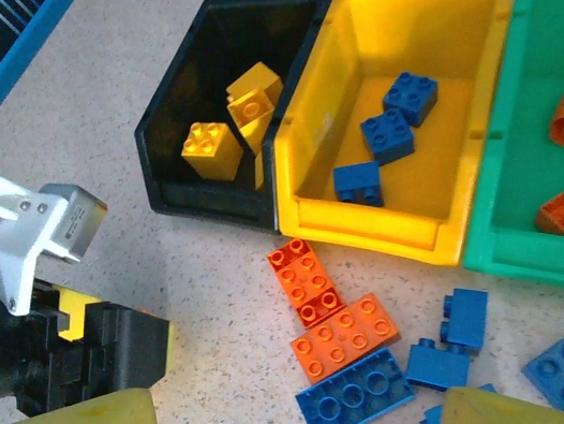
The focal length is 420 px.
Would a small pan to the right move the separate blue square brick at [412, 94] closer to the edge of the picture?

no

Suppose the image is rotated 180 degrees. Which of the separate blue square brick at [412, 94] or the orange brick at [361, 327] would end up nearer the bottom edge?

the separate blue square brick

